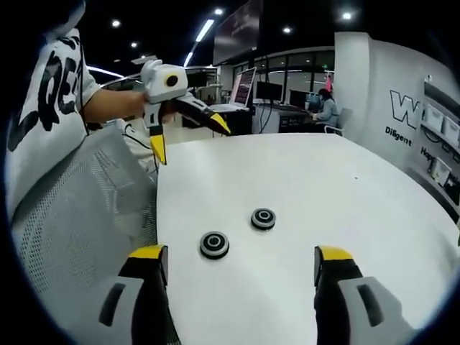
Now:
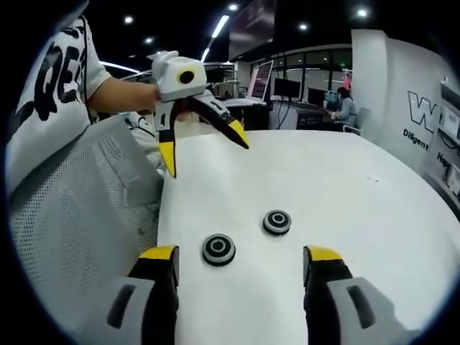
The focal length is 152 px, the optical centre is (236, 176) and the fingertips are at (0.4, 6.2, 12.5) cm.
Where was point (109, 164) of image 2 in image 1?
[105, 173]
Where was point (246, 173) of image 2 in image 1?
[232, 175]
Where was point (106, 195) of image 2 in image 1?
[103, 202]
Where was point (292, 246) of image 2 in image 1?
[278, 240]
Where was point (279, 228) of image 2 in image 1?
[265, 224]
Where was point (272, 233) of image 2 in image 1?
[259, 228]
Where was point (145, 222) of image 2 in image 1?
[140, 226]
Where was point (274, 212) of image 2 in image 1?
[260, 210]
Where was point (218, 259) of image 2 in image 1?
[214, 253]
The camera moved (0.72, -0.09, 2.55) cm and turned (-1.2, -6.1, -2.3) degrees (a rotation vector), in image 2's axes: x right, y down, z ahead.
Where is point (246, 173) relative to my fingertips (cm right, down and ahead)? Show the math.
Match in image 1: (232, 175)
Lens distortion: small
Corrected for the turn = (232, 175) rotated by (1.2, 6.1, 2.3) degrees = (248, 172)
Parallax in x = 248 - 246 = 2 px, too small to triangulate
Depth by eye: about 35.5 cm
Right of the camera: about 2.1 cm
Down from the camera: about -0.7 cm
Offset = (right, down, depth) - fingertips = (2.1, -0.7, 35.5) - (0.4, 6.2, 12.5) = (1.7, -6.9, 23.0) cm
If I closed now, would that point be between the fingertips? no
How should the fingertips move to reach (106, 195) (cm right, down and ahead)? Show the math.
Match in image 1: (103, 202)
Lens distortion: noticeable, but triangulation still works here
Corrected for the turn = (103, 202) rotated by (1.2, 6.1, 2.3) degrees = (129, 192)
Parallax in x = 129 - 106 = 23 px
Pixels from centre = 129 - 236 = -107 px
Depth = (focal length * move right - pixels from centre * move ahead) / parallax = (152 * 0.72 - (-107) * 2.55) / 23 = (109.44 - (-272.85)) / 23 = 382.29 / 23 = 16.6 cm
Right of the camera: about -19.7 cm
Down from the camera: about 2.8 cm
Offset = (right, down, depth) - fingertips = (-19.7, 2.8, 16.6) - (0.4, 6.2, 12.5) = (-20.1, -3.4, 4.1) cm
If I closed now, would that point be between the fingertips? no
